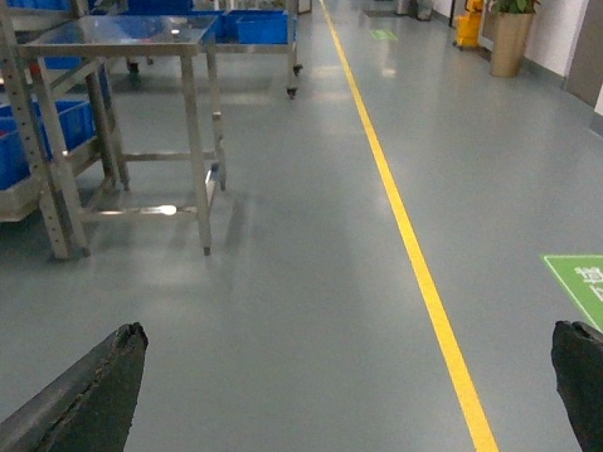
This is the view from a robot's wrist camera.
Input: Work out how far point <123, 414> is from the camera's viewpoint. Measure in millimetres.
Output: Approx. 90 mm.
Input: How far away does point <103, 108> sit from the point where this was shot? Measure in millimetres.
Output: Approx. 2187 mm.
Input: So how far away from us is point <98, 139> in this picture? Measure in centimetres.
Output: Approx. 227.9 cm.
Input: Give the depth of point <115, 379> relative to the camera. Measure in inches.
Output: Approx. 3.3 in.
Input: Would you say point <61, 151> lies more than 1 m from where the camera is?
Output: Yes.
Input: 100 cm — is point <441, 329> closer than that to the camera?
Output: No.
